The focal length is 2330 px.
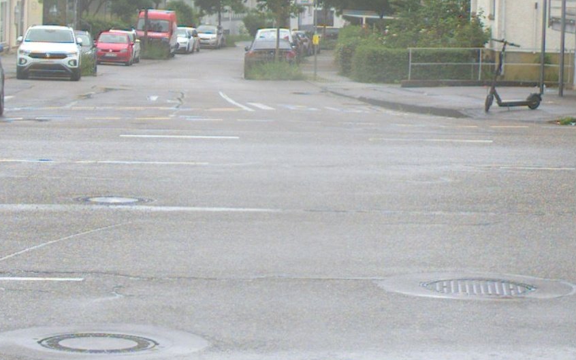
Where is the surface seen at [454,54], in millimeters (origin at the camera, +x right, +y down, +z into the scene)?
(5353, -4037, 75234)

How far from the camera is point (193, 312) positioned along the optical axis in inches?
572

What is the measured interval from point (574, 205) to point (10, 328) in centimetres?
848

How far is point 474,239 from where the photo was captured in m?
18.4

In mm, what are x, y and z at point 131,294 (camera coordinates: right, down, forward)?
(-1036, 751, 15409)

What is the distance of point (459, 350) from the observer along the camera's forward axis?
526 inches

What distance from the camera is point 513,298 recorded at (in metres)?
15.5

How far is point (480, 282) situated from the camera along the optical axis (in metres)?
16.2

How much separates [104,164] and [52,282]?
8485 millimetres

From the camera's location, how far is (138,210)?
65.9ft

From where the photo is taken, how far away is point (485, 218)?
2001 centimetres

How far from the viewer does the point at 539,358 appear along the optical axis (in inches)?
523

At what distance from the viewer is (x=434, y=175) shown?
23.6 metres

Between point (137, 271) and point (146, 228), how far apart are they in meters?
2.44

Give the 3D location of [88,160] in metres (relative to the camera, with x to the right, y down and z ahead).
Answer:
(-2.10, -0.20, 24.53)
